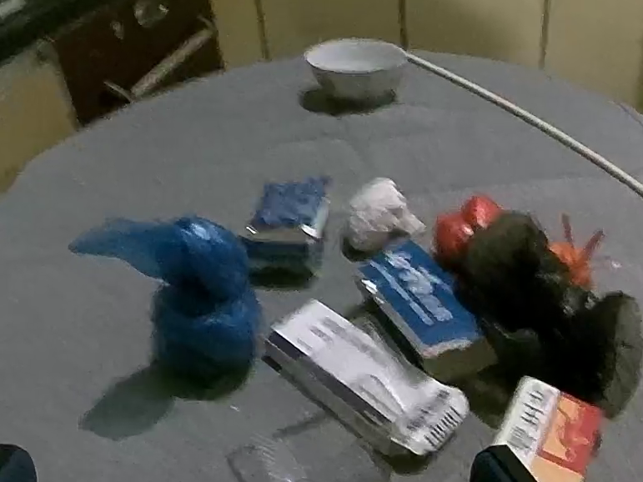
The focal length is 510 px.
(1) Taking the black bag at <551, 288> as the reference point, is the crumpled tissue to the right or to the left in the picture?
(1) left
(2) right
Solution: (1)
(2) Where the crumpled tissue is the reference, is the orange-red box at <541, 447> right or left of it in the photo?
(1) right
(2) left
Solution: (1)
(3) The white-silver box at <359, 378> stays put; if you carried the orange-red box at <541, 447> there, would you move it right or left across the image?
(1) right
(2) left
Solution: (2)
(4) With the orange-red box at <541, 447> as the reference, is the black bag at <551, 288> down or up on screen?
(1) up
(2) down
Solution: (1)
